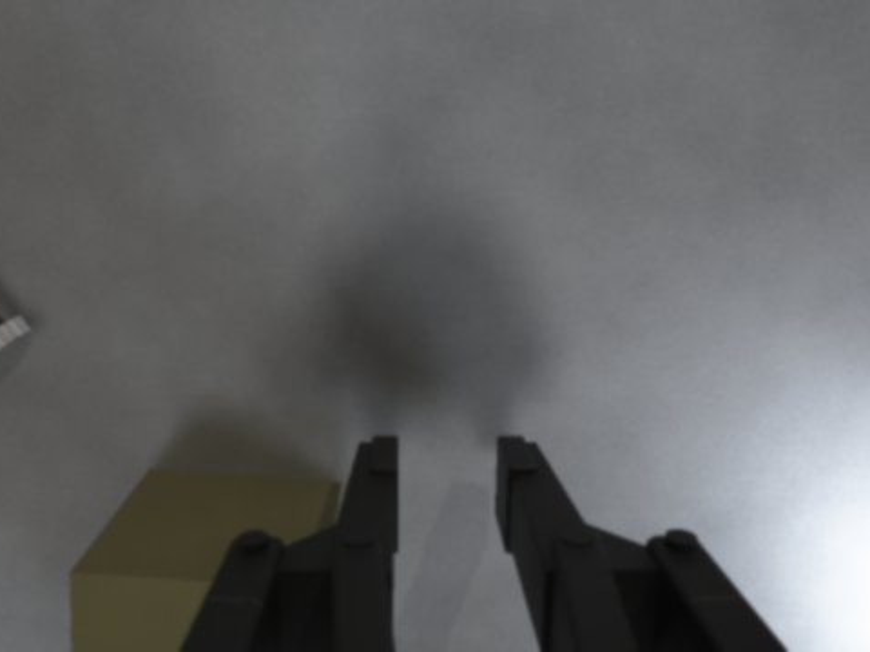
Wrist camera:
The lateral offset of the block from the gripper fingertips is 5 cm left.
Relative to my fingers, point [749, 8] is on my right.
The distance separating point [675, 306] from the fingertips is 6 cm.
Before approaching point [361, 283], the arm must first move 2 cm left and 4 cm up.
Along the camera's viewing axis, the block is 14 cm out.
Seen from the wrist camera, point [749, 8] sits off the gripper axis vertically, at 9 cm up.
